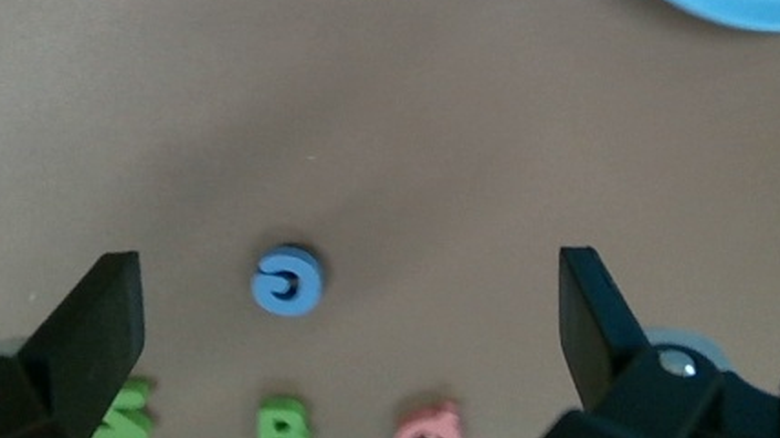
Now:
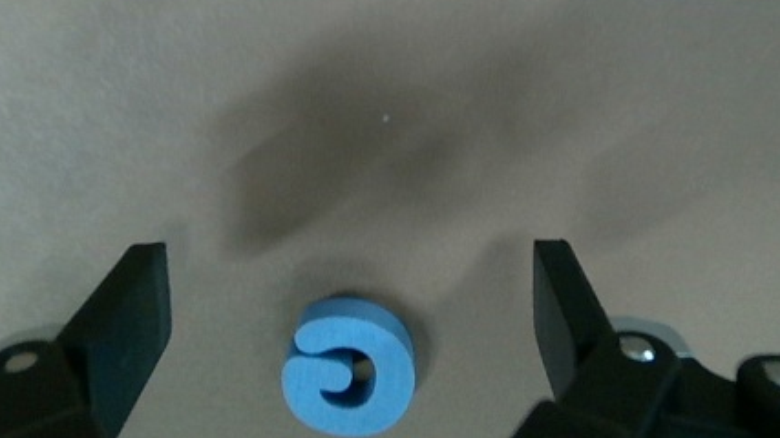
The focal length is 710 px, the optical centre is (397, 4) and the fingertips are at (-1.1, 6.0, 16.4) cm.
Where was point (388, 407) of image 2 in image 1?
[307, 301]
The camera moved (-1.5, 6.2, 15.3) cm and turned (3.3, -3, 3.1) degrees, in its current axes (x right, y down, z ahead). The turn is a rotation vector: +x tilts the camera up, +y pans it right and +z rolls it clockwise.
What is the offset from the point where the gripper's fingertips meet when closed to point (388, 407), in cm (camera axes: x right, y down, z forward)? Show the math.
Match in image 1: (307, 301)
Lens distortion: small
Corrected for the turn = (307, 301) rotated by (-3.3, 3, -3.1) degrees = (360, 352)
Parallax in y = 352 - 407 = -55 px
Pixels from centre = 352 - 4 = 348 px
Depth = (focal length × move down - pixels from centre × move ahead) / parallax = (710 × 6.2 - 348 × 15.3) / (-55) = (4402 - 5324.4) / (-55) = -922.4 / (-55) = 16.8 cm
Right of the camera = (x - centre x) × depth / focal length = (388 - 397) × 16.8 / 710 = -0.2 cm
Down from the camera = (y - centre y) × depth / focal length = (407 - 4) × 16.8 / 710 = 9.5 cm
From the fingertips = (right, down, depth) - fingertips = (-0.2, 9.5, 16.8) - (-1.1, 6.0, 16.4) = (0.9, 3.5, 0.4) cm
Would closing now pinch that exact spot? no
